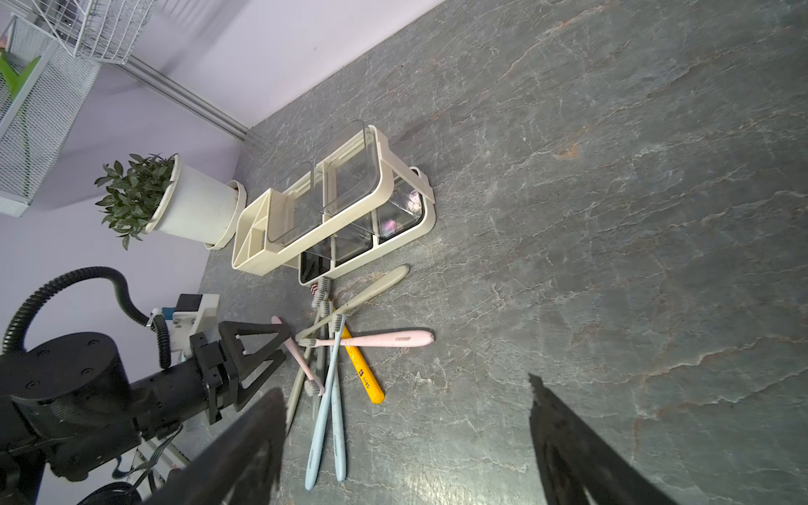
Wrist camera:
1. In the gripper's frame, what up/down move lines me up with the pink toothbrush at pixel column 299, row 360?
Down: 20.5 centimeters
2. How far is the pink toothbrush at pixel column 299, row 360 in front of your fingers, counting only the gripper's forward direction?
20.7 centimeters
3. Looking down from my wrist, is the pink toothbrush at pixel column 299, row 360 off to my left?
Yes
